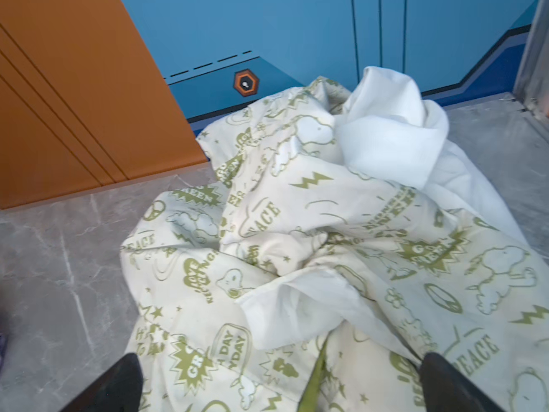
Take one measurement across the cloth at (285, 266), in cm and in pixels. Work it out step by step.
Real size ≈ 39.6 cm
Opposite edges: (122, 267), (547, 266)
Apparent size = sqrt((547 - 122)^2 + (267 - 266)^2) = 425 px
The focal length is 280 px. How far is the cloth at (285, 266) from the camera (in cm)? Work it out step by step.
Depth = focal length * real size / apparent size = 280 * 39.6 / 425 = 26.1 cm
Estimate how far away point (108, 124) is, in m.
0.551
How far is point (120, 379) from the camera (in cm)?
8.3
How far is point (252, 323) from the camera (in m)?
0.271
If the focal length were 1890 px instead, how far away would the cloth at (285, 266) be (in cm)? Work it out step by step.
Depth = focal length * real size / apparent size = 1890 * 39.6 / 425 = 176.1 cm
